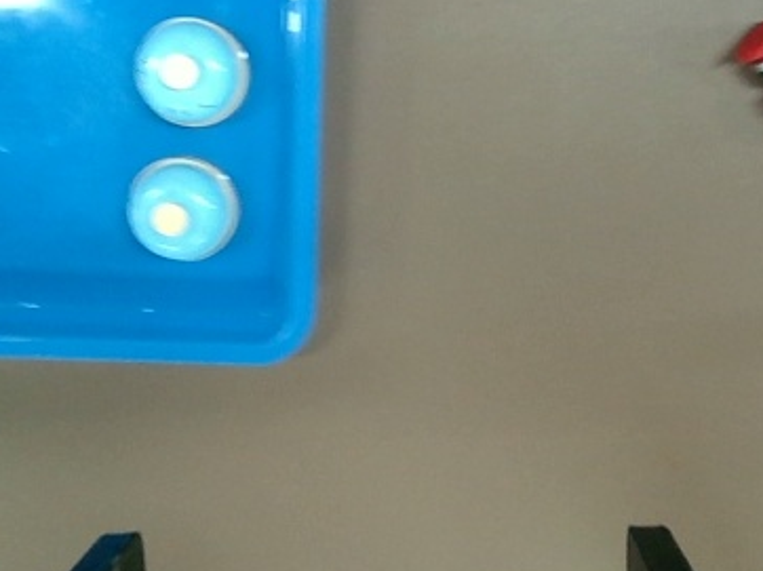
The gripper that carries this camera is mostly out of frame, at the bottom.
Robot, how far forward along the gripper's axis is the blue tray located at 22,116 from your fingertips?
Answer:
Roughly 35.5 cm.
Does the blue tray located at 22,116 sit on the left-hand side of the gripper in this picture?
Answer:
yes
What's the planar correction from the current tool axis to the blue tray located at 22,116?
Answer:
Left by 24.5 cm; up by 10.1 cm.
